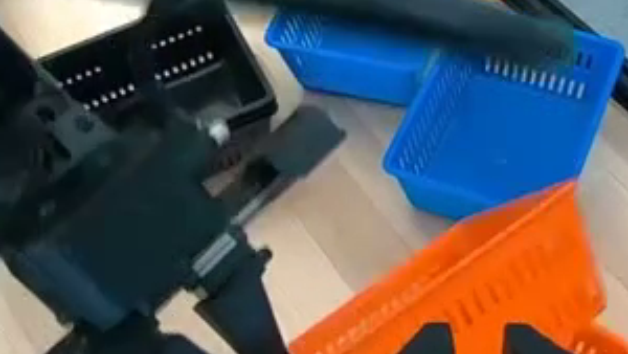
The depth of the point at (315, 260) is 45.0 cm.
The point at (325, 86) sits 51.8 cm from the camera.
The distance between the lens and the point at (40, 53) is 60.3 cm.
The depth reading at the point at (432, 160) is 47.5 cm.
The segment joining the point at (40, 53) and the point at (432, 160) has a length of 34.1 cm.
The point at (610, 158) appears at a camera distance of 45.9 cm.
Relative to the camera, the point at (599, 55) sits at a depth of 44.1 cm.
